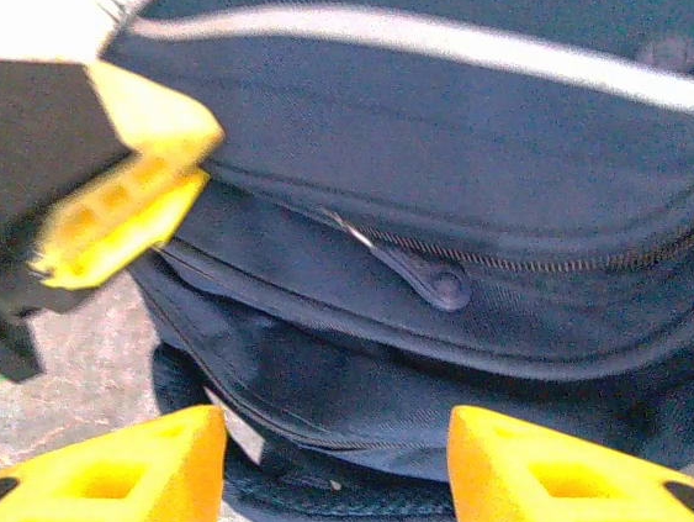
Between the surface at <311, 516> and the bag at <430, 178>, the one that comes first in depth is the bag at <430, 178>.
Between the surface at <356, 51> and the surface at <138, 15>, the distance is 119mm.
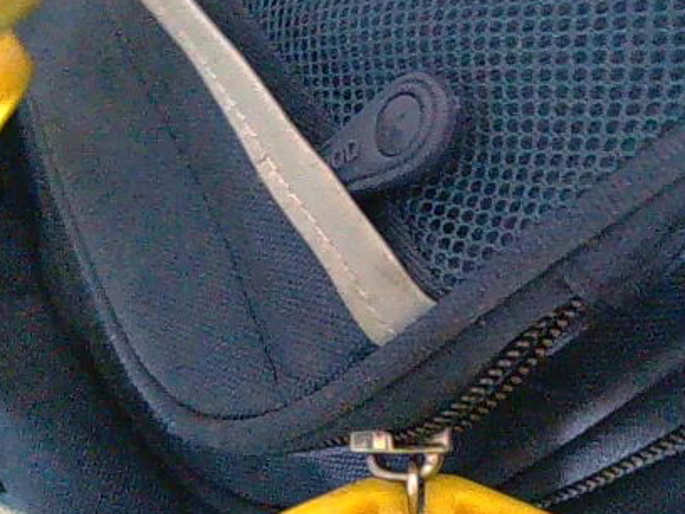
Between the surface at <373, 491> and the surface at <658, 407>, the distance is 39mm.
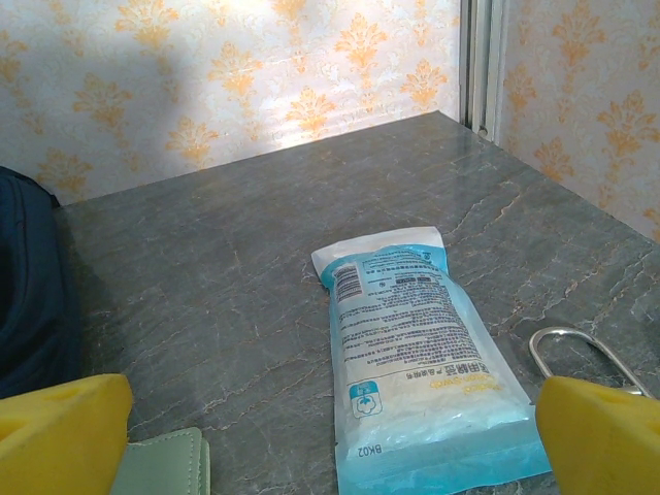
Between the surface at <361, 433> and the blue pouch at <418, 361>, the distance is 46mm.
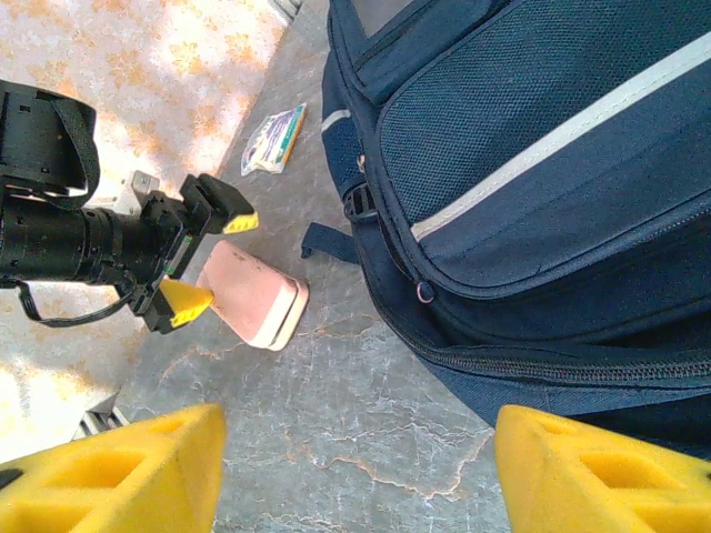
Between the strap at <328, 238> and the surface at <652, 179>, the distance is 262mm.
